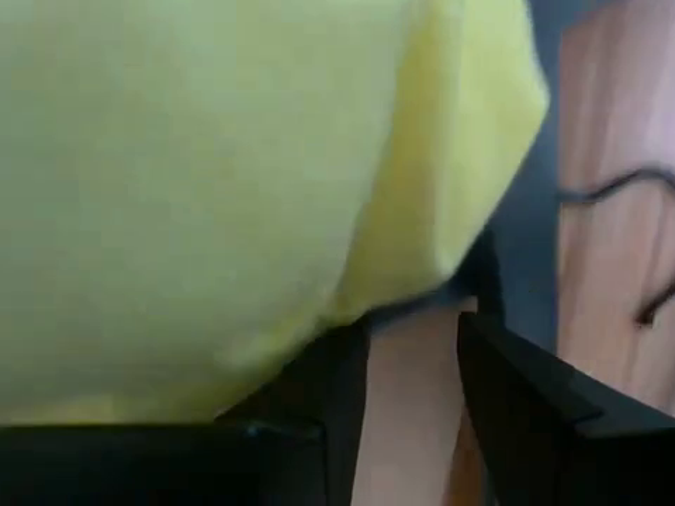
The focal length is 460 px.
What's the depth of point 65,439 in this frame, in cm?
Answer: 3.6 centimetres.
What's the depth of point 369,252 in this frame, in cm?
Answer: 9.1 centimetres.
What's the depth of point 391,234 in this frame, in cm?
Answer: 9.0 centimetres.
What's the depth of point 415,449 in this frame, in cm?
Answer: 12.6 centimetres.
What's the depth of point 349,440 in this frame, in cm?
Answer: 7.8 centimetres.
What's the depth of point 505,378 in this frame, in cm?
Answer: 7.5 centimetres.
